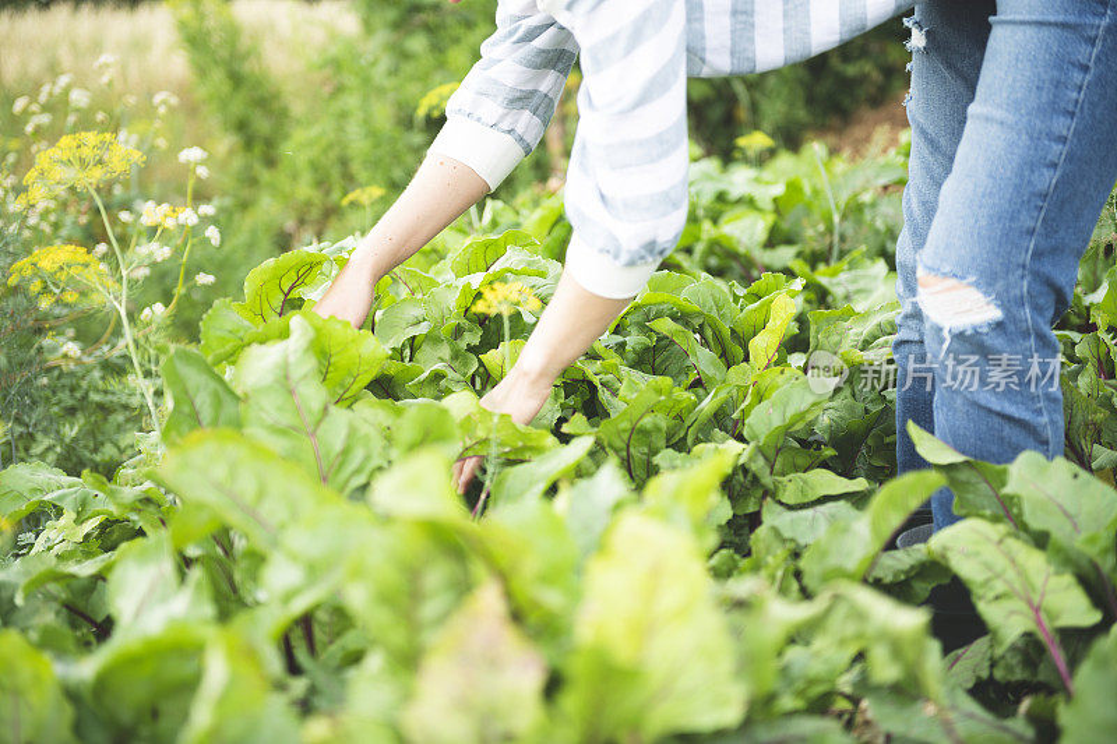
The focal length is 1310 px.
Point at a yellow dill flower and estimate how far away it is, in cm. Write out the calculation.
Pixel: (78, 165)
Edges: (24, 183), (137, 150)
Span in pixels = sqrt((137 - 24)**2 + (183 - 150)**2) = 118 px
True span ~ 15.0 cm
Depth = focal length * true span / span in pixels = 1310 * 15.0 / 118 = 166.5 cm
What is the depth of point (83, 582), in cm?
137.5
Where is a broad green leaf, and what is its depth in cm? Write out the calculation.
Pixel: (243, 485)
Edges: (168, 454), (337, 503)
Span in pixels = sqrt((337 - 168)**2 + (503 - 454)**2) = 176 px
True span ~ 16.3 cm
Depth = focal length * true span / span in pixels = 1310 * 16.3 / 176 = 121.3 cm
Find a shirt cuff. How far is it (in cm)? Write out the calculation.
Pixel: (478, 148)
Edges: (439, 131), (515, 165)
Span in pixels = sqrt((515 - 439)**2 + (165 - 131)**2) = 83 px
True span ~ 10.5 cm
Depth = focal length * true span / span in pixels = 1310 * 10.5 / 83 = 165.7 cm
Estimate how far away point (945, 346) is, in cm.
139.2
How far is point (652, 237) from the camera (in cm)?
134.4
